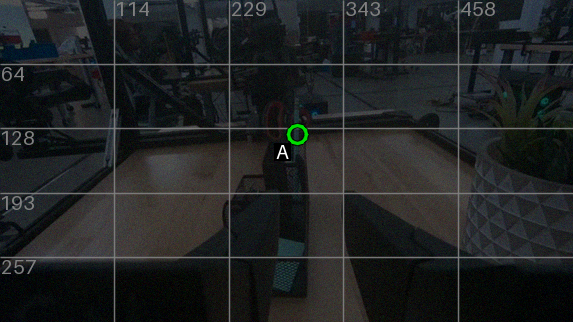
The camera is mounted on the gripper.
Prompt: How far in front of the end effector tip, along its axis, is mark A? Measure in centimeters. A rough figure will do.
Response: 29

